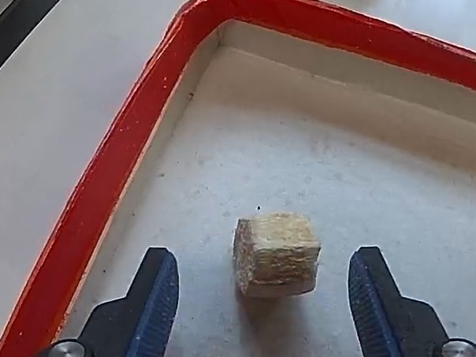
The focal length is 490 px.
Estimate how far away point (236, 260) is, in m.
0.137
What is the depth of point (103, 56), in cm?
16.7
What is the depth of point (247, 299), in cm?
13.7
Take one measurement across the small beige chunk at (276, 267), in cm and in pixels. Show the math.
Actual size ≈ 2.4 cm
Opposite edges: (276, 212), (276, 299)
Size in the image = 299 - 212 = 87 px
